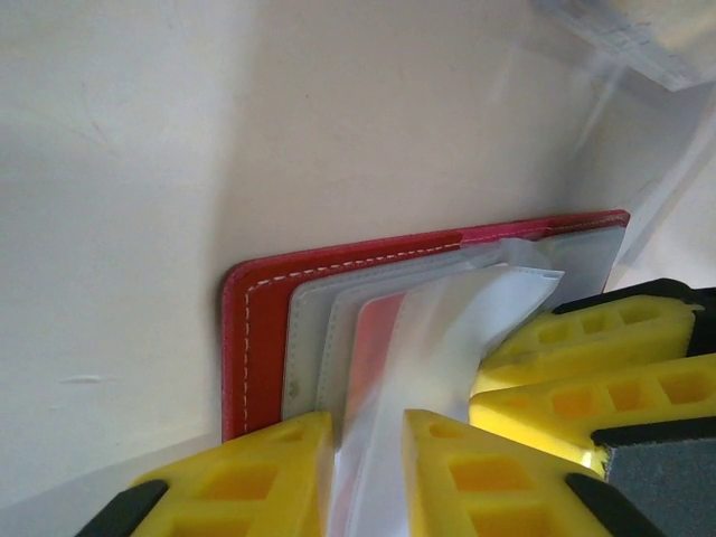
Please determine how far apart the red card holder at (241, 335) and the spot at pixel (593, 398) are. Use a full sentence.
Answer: The Euclidean distance from the red card holder at (241, 335) to the spot at pixel (593, 398) measures 86mm.
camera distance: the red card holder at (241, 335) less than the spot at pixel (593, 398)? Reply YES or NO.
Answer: YES
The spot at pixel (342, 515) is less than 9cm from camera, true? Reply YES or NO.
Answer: NO
